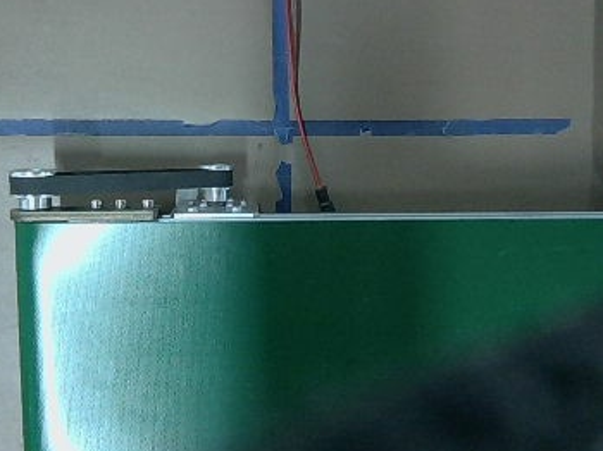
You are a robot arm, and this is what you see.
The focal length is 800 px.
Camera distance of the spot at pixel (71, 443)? 44.7 cm
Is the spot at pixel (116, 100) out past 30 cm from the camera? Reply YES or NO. YES
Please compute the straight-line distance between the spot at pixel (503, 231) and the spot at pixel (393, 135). 10.2 cm
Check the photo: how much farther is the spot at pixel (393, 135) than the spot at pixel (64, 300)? 7.5 cm
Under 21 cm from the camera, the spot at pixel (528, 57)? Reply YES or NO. NO
